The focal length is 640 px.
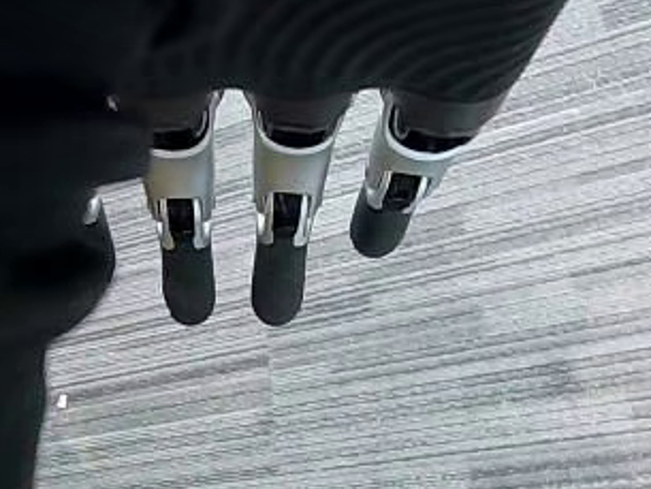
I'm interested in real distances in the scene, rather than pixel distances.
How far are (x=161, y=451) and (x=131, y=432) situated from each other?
0.042m

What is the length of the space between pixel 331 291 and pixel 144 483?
27.2 centimetres

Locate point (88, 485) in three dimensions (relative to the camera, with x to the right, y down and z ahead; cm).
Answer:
(-24.8, 25.3, 62.5)

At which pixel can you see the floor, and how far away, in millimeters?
[596,317], 568 millimeters

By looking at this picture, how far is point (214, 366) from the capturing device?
0.642 metres

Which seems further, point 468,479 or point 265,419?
point 265,419

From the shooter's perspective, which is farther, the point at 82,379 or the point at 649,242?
the point at 82,379

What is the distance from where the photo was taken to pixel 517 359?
56.9 cm

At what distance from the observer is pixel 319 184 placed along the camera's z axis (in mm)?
151

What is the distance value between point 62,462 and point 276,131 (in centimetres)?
63.6

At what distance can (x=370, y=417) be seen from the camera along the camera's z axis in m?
0.581

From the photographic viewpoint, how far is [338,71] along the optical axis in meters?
0.078

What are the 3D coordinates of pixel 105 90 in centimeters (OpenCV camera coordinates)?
(-1.8, -1.2, 5.3)

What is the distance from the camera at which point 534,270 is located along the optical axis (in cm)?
59.6

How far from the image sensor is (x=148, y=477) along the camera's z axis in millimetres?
613

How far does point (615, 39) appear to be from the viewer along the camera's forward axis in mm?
665

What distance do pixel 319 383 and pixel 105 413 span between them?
0.788ft

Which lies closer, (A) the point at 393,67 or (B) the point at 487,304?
(A) the point at 393,67
